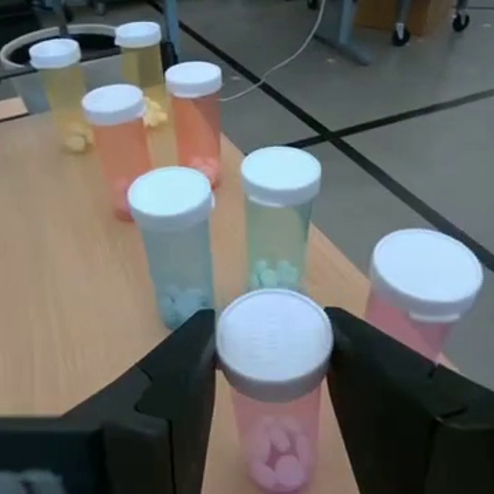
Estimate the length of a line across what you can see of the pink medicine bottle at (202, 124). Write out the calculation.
True size ≈ 2.2 cm
Endpoints: (174, 124), (218, 124)
Apparent size = 218 - 174 = 44 px
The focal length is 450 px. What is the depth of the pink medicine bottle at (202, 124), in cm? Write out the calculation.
Depth = focal length * true size / apparent size = 450 * 2.2 / 44 = 22.5 cm
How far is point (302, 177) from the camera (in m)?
0.142
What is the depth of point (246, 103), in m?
2.520
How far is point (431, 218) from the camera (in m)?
1.737
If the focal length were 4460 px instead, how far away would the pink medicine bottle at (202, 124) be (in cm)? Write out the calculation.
Depth = focal length * true size / apparent size = 4460 * 2.2 / 44 = 223.0 cm
